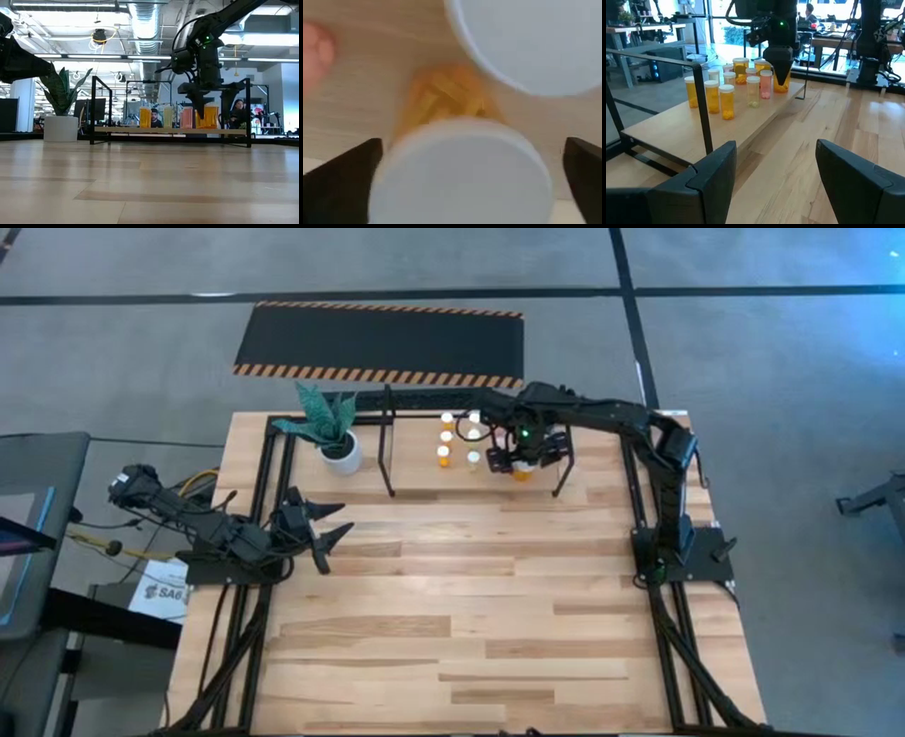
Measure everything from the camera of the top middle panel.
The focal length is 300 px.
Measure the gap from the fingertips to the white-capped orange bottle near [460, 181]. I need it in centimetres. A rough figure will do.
4 cm
